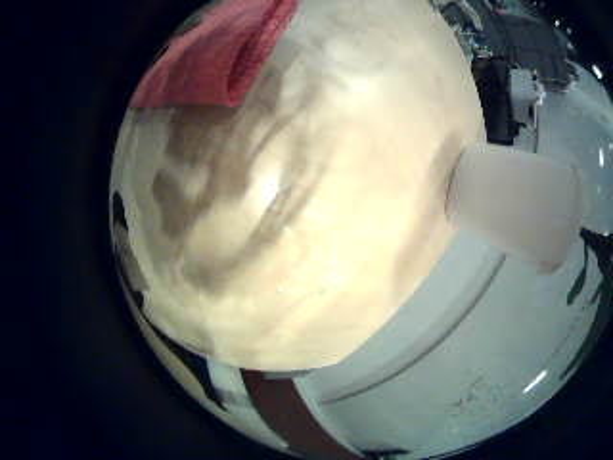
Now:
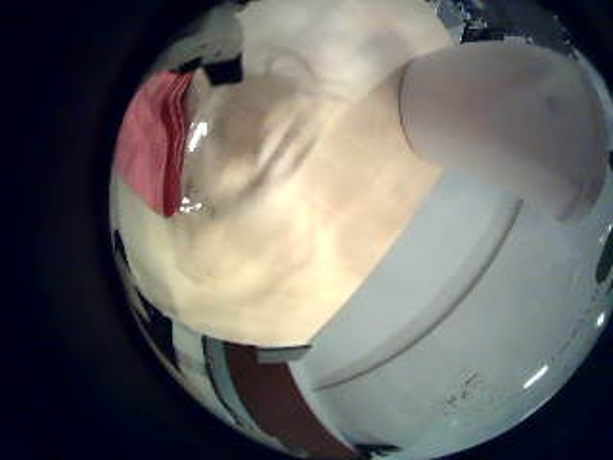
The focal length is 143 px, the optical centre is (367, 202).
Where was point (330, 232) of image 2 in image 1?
[387, 288]
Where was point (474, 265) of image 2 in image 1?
[471, 292]
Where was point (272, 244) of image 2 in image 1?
[351, 303]
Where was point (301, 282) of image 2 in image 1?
[356, 322]
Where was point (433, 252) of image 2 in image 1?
[436, 281]
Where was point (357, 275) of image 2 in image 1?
[390, 310]
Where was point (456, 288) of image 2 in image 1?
[455, 312]
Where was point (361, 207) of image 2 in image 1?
[408, 269]
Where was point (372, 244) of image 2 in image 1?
[406, 289]
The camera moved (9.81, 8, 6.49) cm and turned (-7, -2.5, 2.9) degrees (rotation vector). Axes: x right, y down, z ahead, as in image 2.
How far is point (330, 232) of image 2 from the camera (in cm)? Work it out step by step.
Match in image 1: (387, 288)
Lens distortion: too large to triangulate
Depth by eye ≈ 17.6 cm
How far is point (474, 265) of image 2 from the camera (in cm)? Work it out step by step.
Match in image 1: (471, 292)
Lens distortion: too large to triangulate
Depth by eye ≈ 47.4 cm
